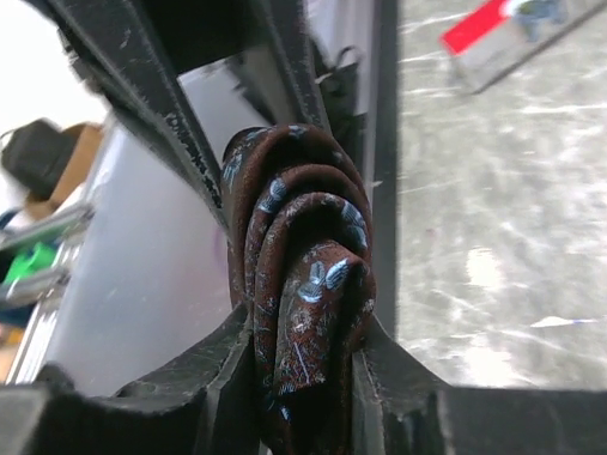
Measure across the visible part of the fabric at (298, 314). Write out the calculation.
Actual size ≈ 2.7 cm
Edge pixels: (248, 319), (372, 309)
Apparent size = √((372 − 248)² + (319 − 309)²) = 124 px
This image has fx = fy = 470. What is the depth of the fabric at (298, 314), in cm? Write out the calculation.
Distance from the camera = focal length × actual size ÷ apparent size = 470 × 2.7 ÷ 124 = 10.2 cm
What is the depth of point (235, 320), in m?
0.114
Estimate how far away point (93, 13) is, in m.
0.108
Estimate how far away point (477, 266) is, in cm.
36.8
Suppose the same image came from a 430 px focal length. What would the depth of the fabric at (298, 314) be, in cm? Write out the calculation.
Distance from the camera = focal length × actual size ÷ apparent size = 430 × 2.7 ÷ 124 = 9.4 cm
